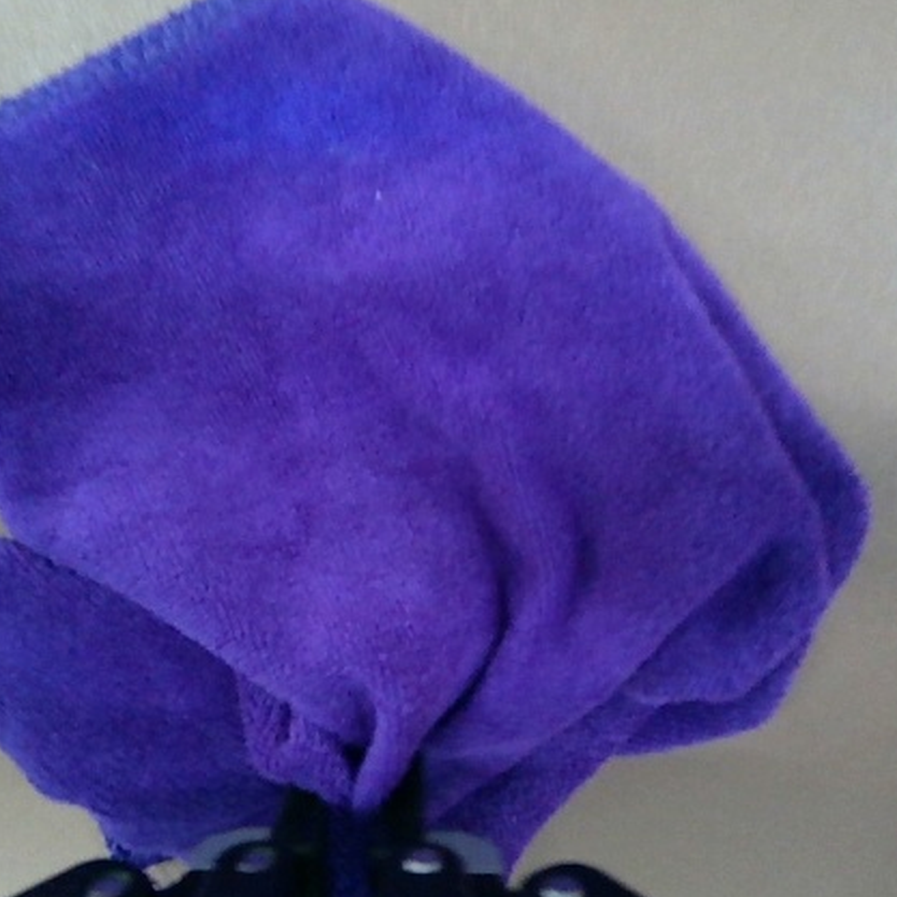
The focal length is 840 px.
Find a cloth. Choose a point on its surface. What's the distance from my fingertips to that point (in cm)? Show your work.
Where the fingertips would meet: pixel (363, 801), depth: about 16.4 cm
Cloth: pixel (386, 446), depth: about 14.5 cm
Ahead = object depth - fingertip depth = 14.5 - 16.4 = -1.9 cm
Right of the fingertips: about 0.5 cm
Down from the fingertips: about -6.9 cm
Straight-line distance = sqrt(ahead^2 + right^2 + down^2) = sqrt((-1.9)^2 + 0.5^2 + (-6.9)^2) = 7.2 cm
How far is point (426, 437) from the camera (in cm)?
14.5
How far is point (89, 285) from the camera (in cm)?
14.5
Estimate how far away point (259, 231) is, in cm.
14.4
